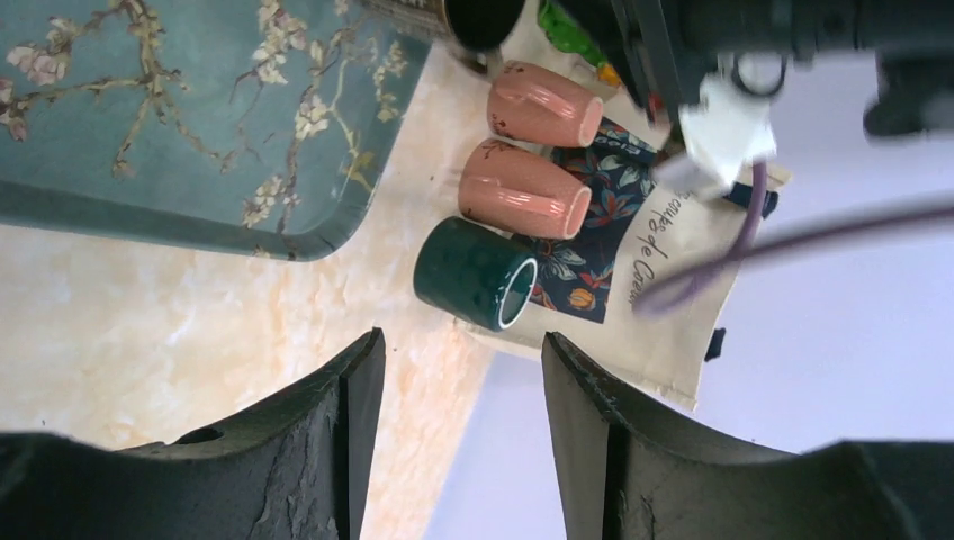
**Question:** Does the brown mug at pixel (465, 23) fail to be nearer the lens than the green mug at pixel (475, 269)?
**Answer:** No.

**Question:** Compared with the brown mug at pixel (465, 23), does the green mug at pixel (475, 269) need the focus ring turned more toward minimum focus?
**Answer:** No.

